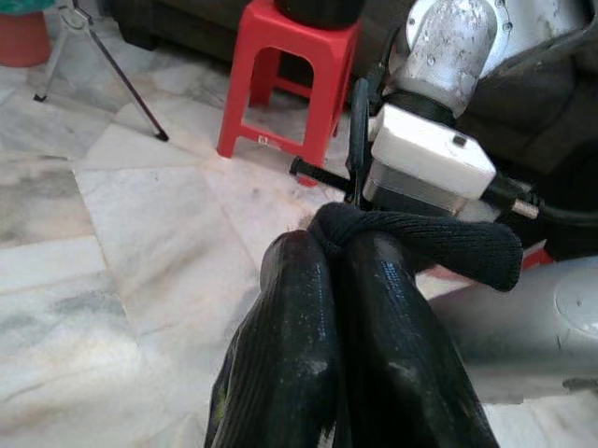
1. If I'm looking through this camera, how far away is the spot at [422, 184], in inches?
5.3
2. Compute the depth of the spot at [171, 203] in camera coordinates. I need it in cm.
103.5
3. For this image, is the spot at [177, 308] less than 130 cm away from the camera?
Yes.
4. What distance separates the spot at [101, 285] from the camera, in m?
0.850
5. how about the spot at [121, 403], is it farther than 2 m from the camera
No.
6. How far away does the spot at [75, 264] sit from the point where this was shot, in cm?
86.7
